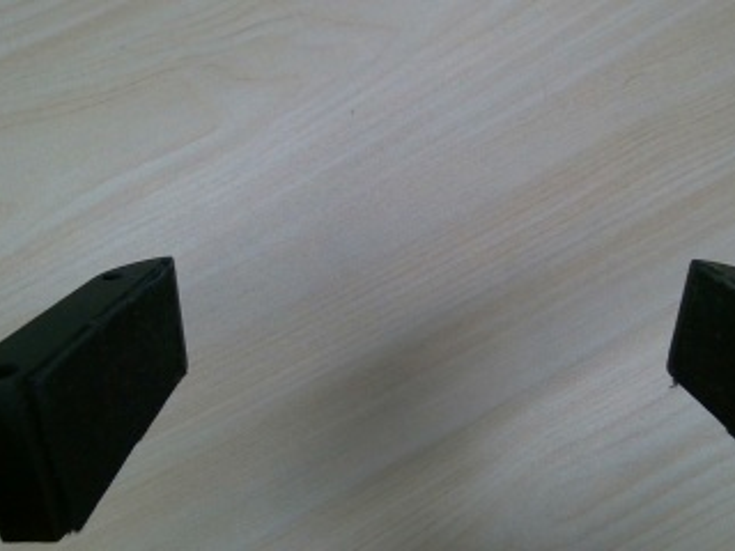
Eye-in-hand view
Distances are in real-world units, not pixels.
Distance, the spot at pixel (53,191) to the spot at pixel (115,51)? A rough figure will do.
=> ~0.05 m
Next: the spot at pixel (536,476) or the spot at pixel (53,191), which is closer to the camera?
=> The spot at pixel (536,476) is closest.
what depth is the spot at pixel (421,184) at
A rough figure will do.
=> It's 0.17 m away.
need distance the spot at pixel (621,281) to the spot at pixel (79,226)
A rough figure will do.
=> Looks like 0.18 m.
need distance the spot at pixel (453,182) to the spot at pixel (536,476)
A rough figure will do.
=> Somewhere around 0.10 m.
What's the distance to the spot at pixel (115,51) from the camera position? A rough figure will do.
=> Roughly 0.18 m.
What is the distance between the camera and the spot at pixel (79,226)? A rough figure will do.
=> The camera is 0.17 m from the spot at pixel (79,226).
